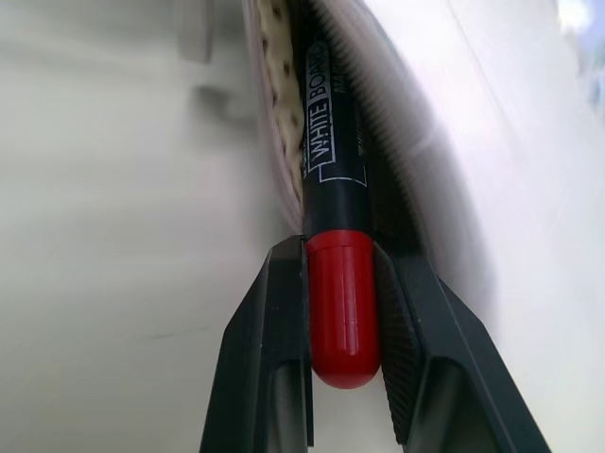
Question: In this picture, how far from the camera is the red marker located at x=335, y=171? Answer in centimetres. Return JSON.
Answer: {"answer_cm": 10}

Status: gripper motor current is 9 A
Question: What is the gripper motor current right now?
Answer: The gripper motor current is 9 A.

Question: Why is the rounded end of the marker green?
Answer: The rounded end of the marker is red, not green.

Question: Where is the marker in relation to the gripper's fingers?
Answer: Between the two fingers

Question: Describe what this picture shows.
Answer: A gripper's two dark fingers are on either side of the red end of a black whiteboard marker, which is partly inside an open white pouch-like item with a zipper edge.

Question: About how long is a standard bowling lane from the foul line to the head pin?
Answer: About 18 metres (60 feet)

